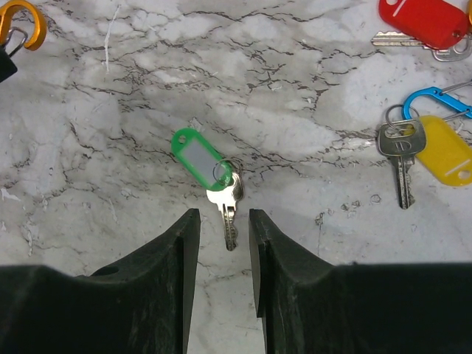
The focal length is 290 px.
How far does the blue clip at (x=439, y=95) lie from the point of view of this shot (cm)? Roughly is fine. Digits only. 16
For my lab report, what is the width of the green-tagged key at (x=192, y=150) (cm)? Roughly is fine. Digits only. 2
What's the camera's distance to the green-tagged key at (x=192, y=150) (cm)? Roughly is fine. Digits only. 19
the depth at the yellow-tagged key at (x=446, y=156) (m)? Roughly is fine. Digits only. 0.16
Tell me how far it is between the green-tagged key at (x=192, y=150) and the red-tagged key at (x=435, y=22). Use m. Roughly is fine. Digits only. 0.16
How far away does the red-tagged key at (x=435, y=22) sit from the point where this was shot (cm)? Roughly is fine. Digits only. 16
